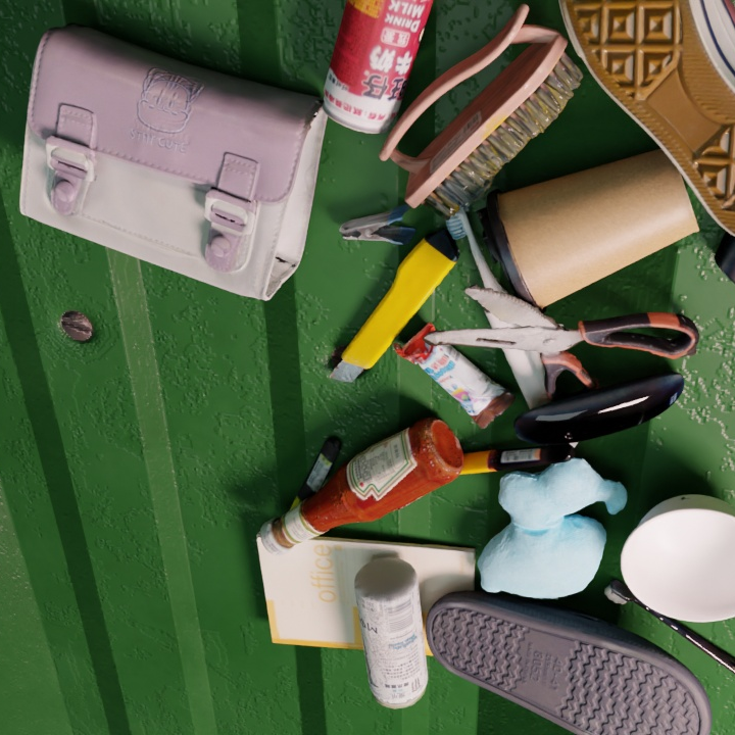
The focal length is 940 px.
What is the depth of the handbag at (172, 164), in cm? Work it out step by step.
Opposite edges: (26, 120), (311, 207)
Physical span parallel to the image plane ≈ 21.5 cm
Span in the image = √((311 − 26)² + (207 − 120)²) = 298 px
Distance = focal length × physical span ÷ span in the image = 940 × 21.5 ÷ 298 = 67.8 cm
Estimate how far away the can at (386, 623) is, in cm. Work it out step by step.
Opposite edges: (381, 556), (403, 708)
Physical span parallel to the image plane ≈ 14.4 cm
Span in the image = √((403 − 381)² + (708 − 556)²) = 154 px
Distance = focal length × physical span ÷ span in the image = 940 × 14.4 ÷ 154 = 87.9 cm
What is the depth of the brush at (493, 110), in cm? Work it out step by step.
Opposite edges: (404, 196), (567, 40)
Physical span parallel to the image plane ≈ 15.0 cm
Span in the image = √((567 − 404)² + (196 − 40)²) = 226 px
Distance = focal length × physical span ÷ span in the image = 940 × 15.0 ÷ 226 = 62.4 cm
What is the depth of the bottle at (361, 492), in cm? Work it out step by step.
Opposite edges: (261, 540), (458, 439)
Physical span parallel to the image plane ≈ 19.3 cm
Span in the image = √((458 − 261)² + (540 − 439)²) = 221 px
Distance = focal length × physical span ÷ span in the image = 940 × 19.3 ÷ 221 = 82.1 cm
